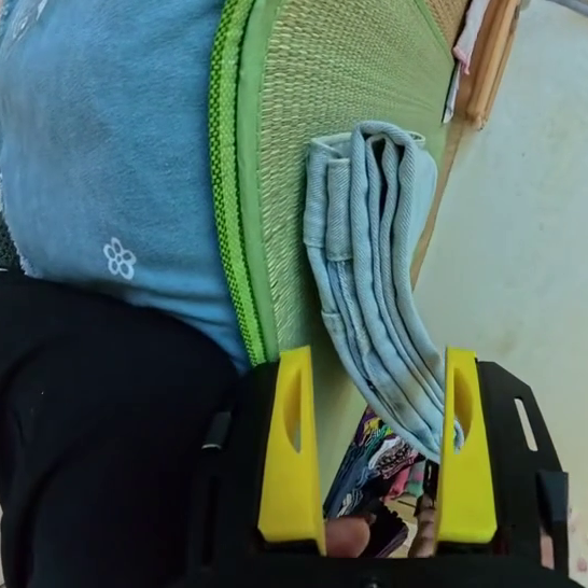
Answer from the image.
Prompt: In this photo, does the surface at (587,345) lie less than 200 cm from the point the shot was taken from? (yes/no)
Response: yes

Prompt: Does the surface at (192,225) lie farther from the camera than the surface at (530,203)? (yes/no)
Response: no

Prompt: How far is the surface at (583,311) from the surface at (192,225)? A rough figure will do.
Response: 170 cm

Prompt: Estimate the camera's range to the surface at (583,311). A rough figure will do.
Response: 104 cm

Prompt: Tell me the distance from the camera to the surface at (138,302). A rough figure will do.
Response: 24 cm

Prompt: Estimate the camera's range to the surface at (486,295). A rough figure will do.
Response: 132 cm

